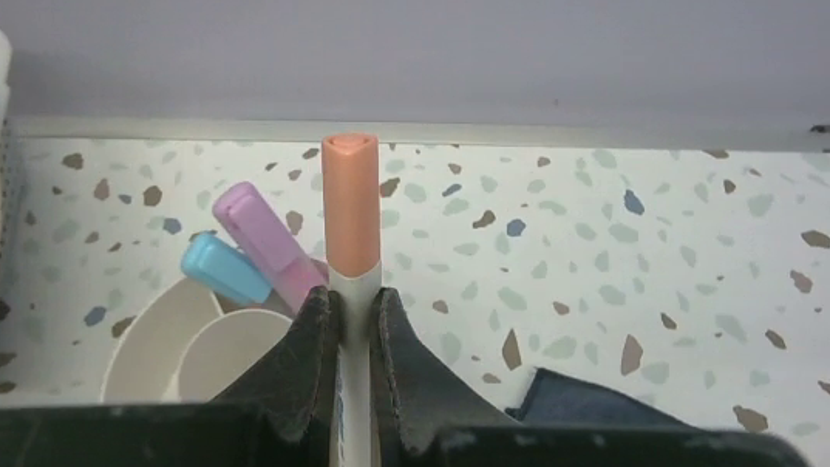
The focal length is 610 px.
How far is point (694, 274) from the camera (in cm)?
40.7
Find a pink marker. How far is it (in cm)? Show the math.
Location: (246, 215)
Edges: (251, 259), (288, 229)
Size in pixels = √((288 - 251)² + (259 - 229)²) = 48 px
Physical size ≈ 2.3 cm
Depth = focal length × physical size / size in pixels = 610 × 2.3 / 48 = 29.2 cm
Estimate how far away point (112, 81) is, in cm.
48.1
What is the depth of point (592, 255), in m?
0.417
